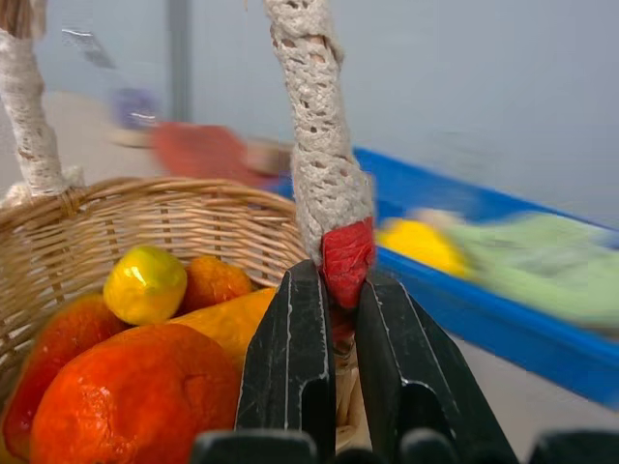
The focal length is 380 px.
Seen from the camera, the spot at pixel <153, 331> lies at a depth of 13.5 cm.
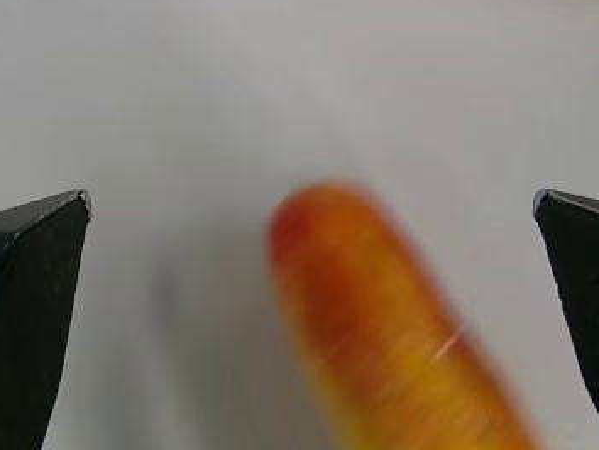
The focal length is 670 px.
Seen from the camera, the fruit seen at <417, 376> lies at a depth of 16.7 cm.
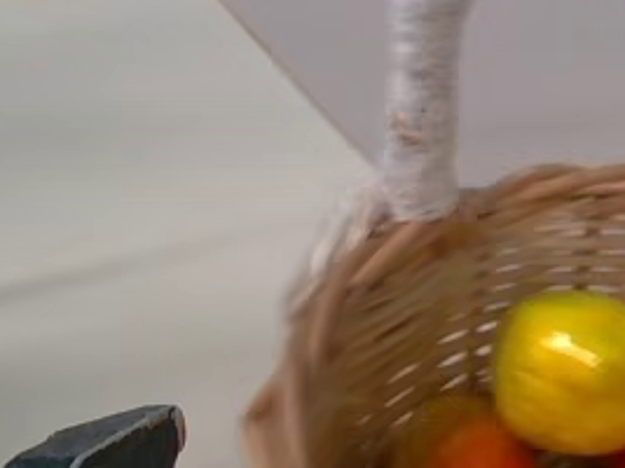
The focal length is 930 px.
Seen from the camera, the small bright yellow lemon-like fruit seen at <581, 370> lies at a depth of 24.0 cm.
